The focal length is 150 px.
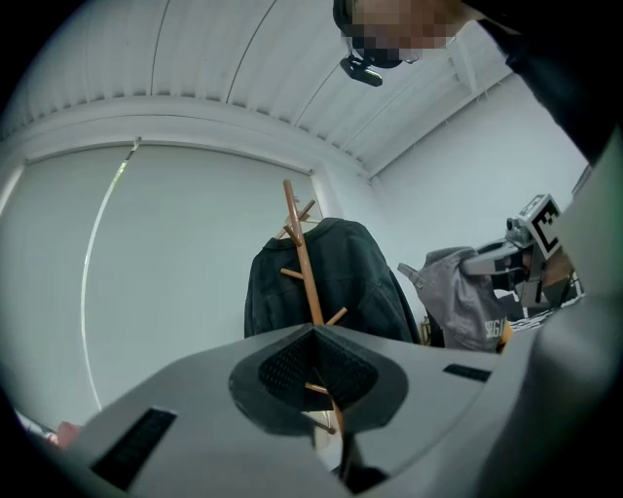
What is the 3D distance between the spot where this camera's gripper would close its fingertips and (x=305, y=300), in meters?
0.374

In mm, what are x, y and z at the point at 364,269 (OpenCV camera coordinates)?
(159, 62, 418)

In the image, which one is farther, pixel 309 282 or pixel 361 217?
pixel 361 217

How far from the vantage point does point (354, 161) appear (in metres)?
1.865

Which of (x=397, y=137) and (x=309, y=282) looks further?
(x=397, y=137)

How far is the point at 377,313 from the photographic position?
355 millimetres

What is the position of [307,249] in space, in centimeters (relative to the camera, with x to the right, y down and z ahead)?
(-1.3, 0.1, 52.7)

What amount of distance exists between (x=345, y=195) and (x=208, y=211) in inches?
48.11

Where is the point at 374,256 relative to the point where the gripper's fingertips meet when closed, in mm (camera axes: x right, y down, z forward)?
(187, -31, 319)

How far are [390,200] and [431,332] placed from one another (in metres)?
1.686

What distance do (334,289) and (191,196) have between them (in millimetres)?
1062

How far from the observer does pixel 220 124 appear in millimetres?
930

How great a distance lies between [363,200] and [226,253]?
1.546m

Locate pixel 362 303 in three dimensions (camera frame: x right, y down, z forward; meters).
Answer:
(0.146, 0.155, 0.388)

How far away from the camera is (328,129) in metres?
1.452

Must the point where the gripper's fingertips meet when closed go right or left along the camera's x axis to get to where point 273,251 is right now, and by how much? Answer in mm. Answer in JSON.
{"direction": "left", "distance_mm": 151}

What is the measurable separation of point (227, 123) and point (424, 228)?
238.2cm

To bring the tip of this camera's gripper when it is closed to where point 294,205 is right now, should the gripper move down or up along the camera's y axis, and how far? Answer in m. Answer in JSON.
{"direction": "up", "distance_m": 0.223}

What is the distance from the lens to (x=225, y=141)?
3.435 ft

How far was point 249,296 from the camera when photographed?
497 mm

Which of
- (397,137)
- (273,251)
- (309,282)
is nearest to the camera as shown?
(309,282)

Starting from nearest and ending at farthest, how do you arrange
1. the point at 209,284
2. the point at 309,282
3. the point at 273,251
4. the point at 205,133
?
the point at 309,282, the point at 273,251, the point at 209,284, the point at 205,133

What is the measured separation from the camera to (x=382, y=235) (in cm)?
158.5

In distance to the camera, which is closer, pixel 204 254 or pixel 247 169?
pixel 204 254

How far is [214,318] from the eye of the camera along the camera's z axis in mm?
643

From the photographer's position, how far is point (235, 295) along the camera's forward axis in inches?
29.49

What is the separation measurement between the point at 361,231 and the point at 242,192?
3.224 ft
